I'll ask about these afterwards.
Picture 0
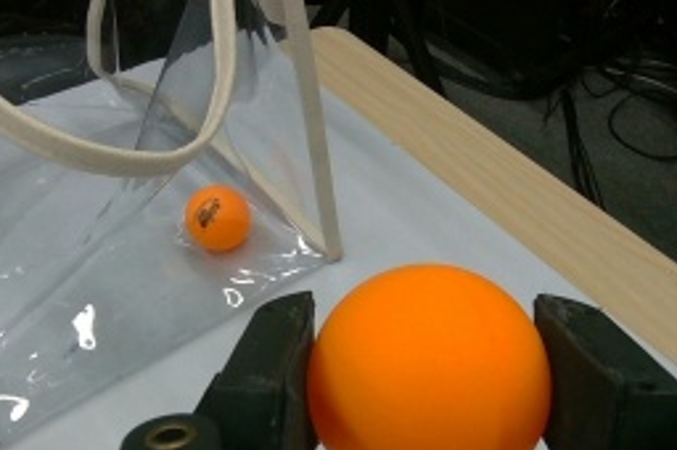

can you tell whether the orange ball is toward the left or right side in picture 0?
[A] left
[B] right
[A]
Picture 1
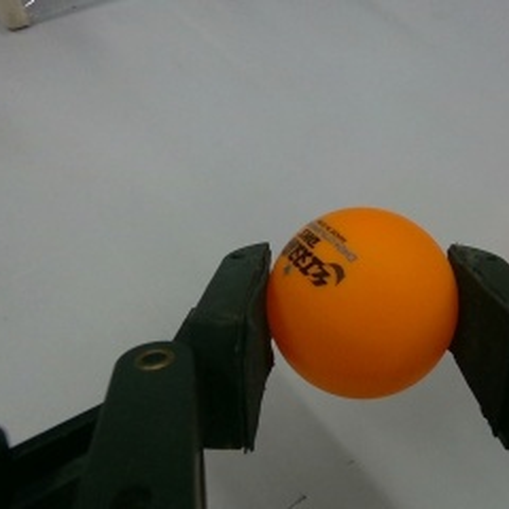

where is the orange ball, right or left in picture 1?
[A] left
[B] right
[B]
